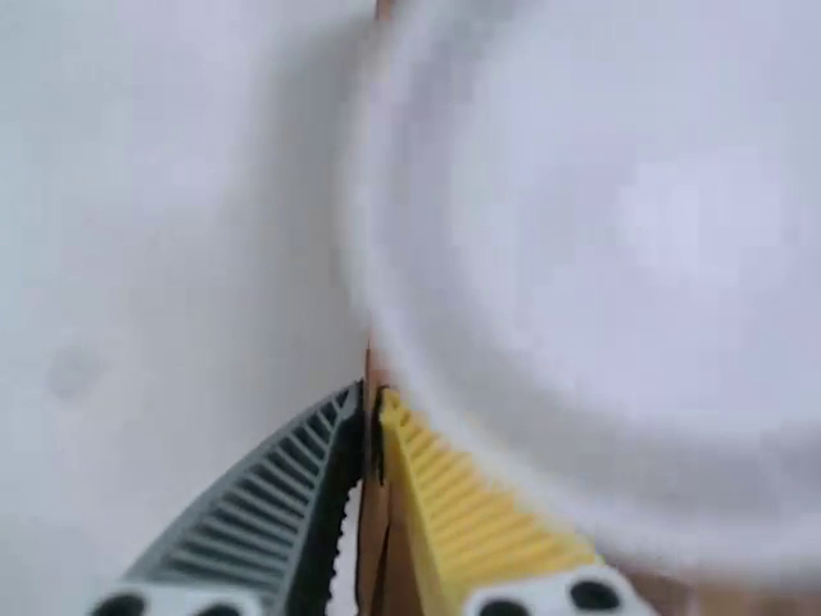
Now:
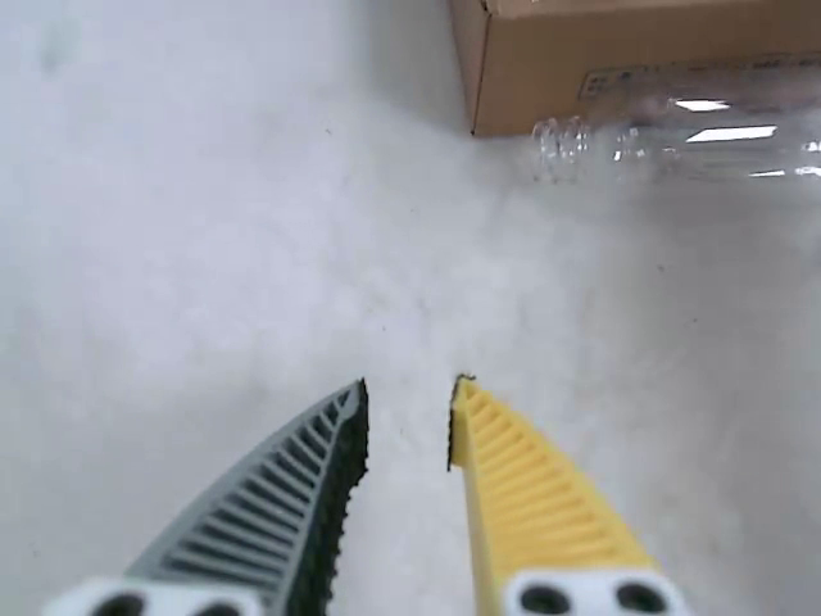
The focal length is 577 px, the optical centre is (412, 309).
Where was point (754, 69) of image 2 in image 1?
out of view
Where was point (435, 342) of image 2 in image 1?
out of view
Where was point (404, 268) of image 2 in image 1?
out of view
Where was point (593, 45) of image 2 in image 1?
out of view
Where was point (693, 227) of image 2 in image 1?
out of view
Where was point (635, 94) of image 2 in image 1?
out of view
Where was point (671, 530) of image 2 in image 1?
out of view
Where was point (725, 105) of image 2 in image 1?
out of view
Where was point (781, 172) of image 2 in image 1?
out of view
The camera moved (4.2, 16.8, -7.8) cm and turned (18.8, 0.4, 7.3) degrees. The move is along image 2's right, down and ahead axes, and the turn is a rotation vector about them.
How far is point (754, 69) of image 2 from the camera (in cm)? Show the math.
Match in image 1: out of view, so can't triangulate
Estimated depth ≈ 17.8 cm
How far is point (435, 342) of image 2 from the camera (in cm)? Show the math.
Match in image 1: out of view, so can't triangulate
Estimated depth ≈ 18.1 cm
